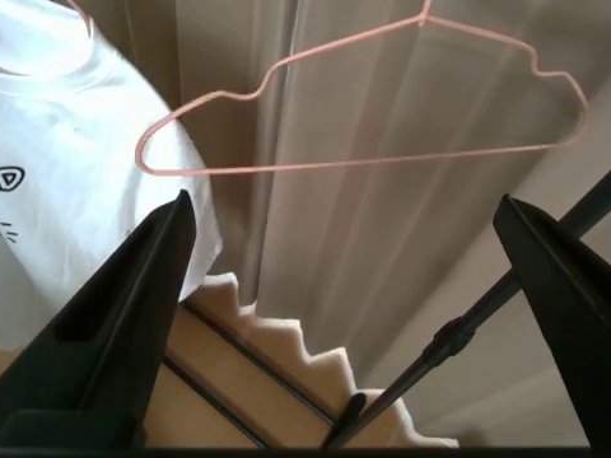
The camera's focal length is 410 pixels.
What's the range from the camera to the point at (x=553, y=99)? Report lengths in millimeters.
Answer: 440 millimeters.
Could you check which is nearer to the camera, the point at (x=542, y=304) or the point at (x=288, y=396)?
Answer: The point at (x=542, y=304).
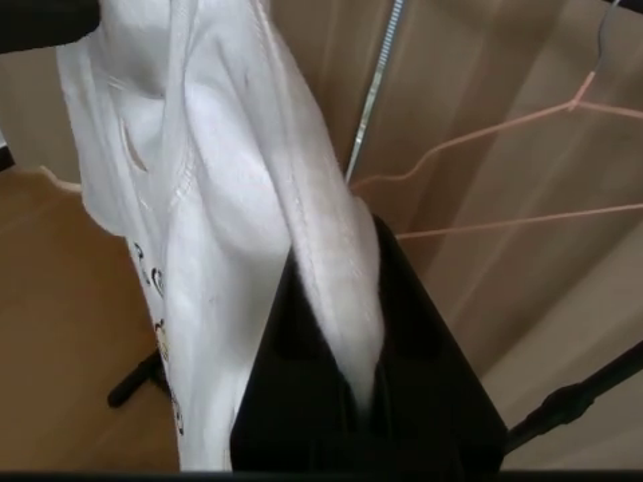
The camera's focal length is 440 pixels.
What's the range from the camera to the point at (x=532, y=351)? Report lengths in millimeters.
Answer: 752 millimeters.
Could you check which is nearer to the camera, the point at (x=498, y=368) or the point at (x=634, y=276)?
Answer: The point at (x=634, y=276).
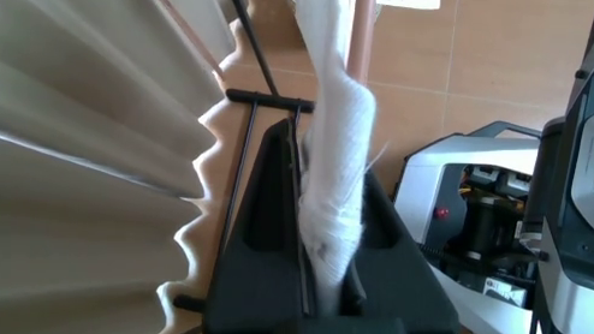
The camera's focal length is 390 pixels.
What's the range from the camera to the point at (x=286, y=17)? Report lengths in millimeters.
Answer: 1497 millimeters.
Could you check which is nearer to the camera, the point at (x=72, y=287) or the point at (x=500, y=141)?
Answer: The point at (x=72, y=287).
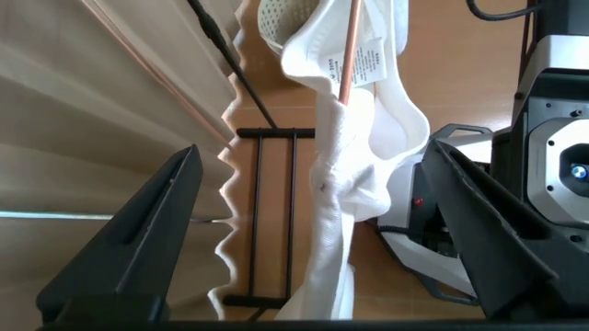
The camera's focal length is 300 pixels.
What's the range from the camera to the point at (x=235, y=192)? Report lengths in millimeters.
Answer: 1400 millimeters.
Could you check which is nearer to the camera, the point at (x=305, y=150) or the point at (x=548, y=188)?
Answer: The point at (x=548, y=188).
